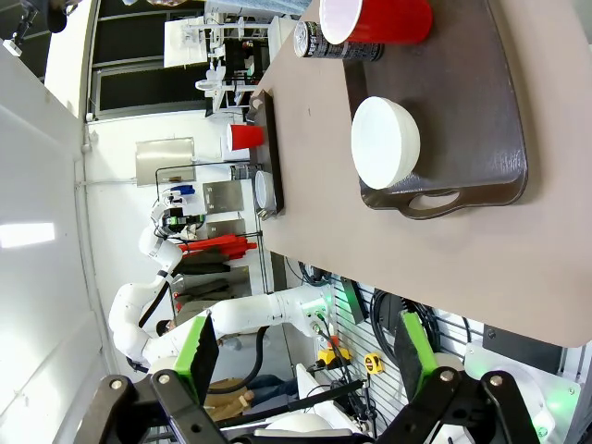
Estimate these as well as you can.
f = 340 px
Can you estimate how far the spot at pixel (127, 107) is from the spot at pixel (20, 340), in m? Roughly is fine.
3.3
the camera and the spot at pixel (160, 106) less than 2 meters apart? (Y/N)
N
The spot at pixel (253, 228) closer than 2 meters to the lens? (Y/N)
N
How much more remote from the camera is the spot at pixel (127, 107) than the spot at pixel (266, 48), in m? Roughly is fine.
0.9
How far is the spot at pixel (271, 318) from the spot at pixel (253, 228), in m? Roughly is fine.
3.6
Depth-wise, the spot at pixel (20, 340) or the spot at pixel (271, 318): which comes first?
spot at pixel (271, 318)
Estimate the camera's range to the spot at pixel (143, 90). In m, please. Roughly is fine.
4.1
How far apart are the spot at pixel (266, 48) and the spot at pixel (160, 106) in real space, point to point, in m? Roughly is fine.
1.9
